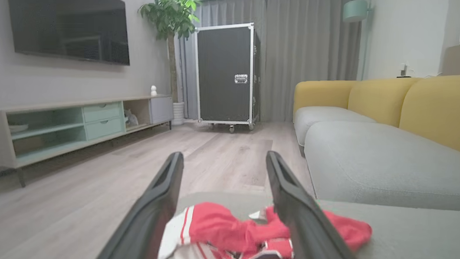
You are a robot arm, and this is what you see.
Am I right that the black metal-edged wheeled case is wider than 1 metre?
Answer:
No.
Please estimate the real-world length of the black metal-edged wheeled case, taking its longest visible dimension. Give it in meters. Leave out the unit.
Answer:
1.17
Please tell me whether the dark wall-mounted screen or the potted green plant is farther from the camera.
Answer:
potted green plant
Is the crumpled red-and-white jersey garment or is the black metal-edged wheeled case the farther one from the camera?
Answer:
black metal-edged wheeled case
